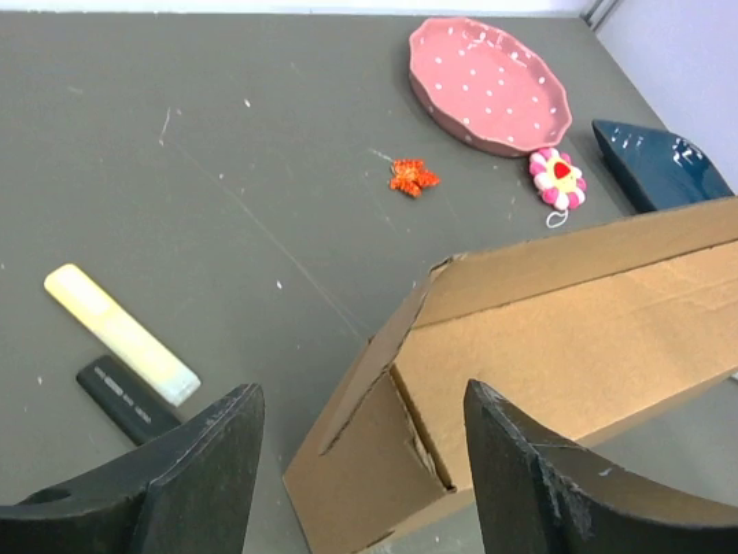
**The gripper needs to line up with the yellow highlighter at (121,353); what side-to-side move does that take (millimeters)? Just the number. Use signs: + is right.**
-149

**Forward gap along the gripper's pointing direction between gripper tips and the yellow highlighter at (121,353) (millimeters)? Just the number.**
119

